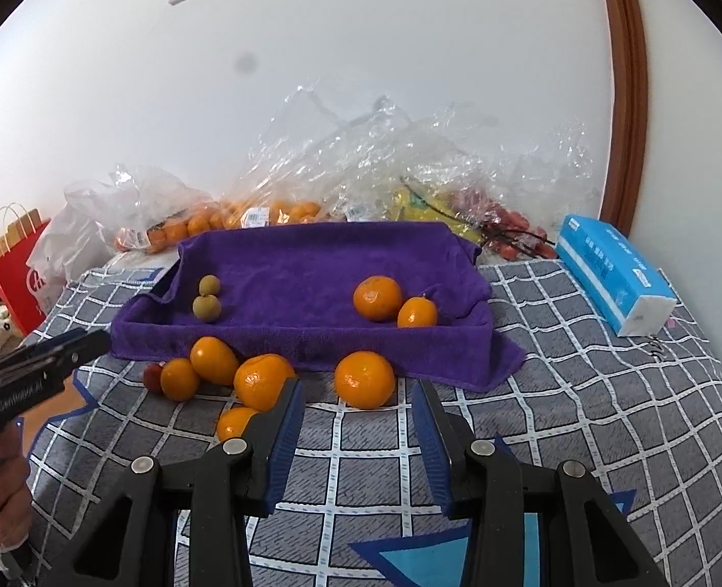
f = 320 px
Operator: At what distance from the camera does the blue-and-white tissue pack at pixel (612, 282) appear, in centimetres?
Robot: about 24.3 centimetres
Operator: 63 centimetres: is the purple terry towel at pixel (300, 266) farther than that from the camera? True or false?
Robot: false
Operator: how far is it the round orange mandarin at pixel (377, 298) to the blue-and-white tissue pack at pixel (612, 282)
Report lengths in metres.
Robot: about 0.241 metres
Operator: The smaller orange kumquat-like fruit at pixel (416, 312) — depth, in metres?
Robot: about 0.244 metres
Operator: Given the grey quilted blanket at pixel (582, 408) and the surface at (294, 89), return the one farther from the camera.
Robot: the surface at (294, 89)
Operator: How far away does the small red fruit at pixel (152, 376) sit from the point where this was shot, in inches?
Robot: about 8.2 inches
